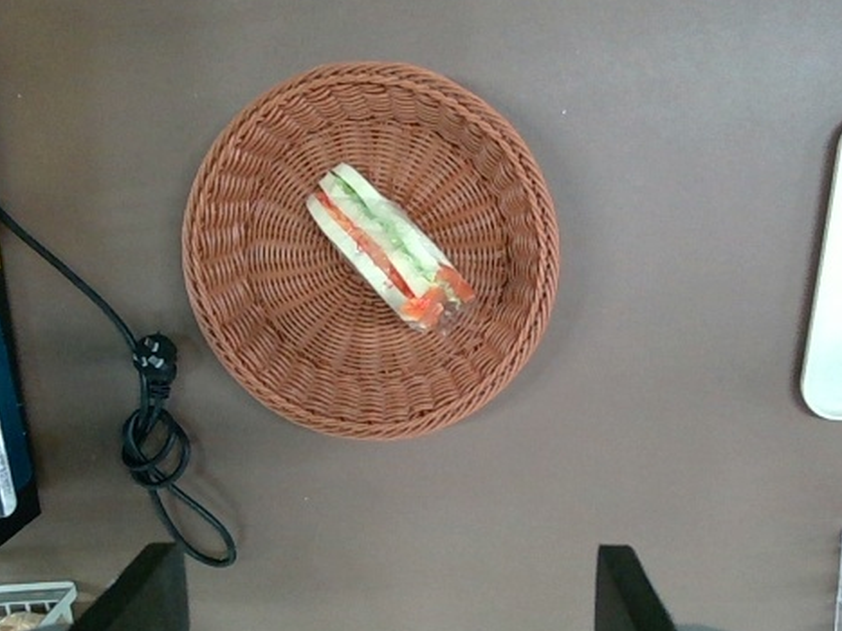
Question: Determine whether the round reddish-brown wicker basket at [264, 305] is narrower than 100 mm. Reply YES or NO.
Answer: NO

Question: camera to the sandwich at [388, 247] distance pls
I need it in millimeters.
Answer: 495 mm

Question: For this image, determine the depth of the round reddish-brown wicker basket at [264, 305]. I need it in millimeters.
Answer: 592 mm

